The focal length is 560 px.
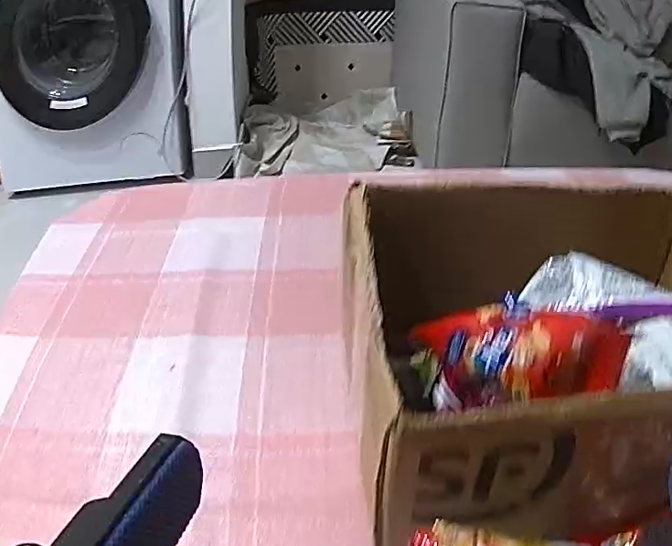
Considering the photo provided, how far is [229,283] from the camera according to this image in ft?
1.573

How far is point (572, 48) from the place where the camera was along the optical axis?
1466 mm

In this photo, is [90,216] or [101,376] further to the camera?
[90,216]

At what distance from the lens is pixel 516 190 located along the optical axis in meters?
0.331

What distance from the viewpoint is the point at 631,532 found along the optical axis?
8.89 inches

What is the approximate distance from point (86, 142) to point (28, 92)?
0.293m

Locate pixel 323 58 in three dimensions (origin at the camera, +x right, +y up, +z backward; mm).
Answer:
(-84, 999, -2510)

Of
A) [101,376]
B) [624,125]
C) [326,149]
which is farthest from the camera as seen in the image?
[326,149]

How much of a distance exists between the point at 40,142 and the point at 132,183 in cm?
40.7

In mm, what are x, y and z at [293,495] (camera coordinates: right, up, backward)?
(-27, -125, -303)

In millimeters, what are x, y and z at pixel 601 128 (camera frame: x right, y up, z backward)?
(775, 438, -1506)

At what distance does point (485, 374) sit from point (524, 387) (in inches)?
0.75

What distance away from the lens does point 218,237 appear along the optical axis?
1.783 feet

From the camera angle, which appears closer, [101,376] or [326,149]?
[101,376]

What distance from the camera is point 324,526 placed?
28.5cm

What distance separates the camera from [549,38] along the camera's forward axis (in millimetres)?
1431

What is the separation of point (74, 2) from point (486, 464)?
2011 mm

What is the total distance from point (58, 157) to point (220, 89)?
670mm

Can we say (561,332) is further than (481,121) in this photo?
No

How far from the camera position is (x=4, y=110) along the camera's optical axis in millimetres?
1764

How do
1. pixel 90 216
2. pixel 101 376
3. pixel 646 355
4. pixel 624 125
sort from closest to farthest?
pixel 646 355 < pixel 101 376 < pixel 90 216 < pixel 624 125

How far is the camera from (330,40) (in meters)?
2.469

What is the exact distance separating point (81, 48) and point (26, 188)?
57.3 centimetres
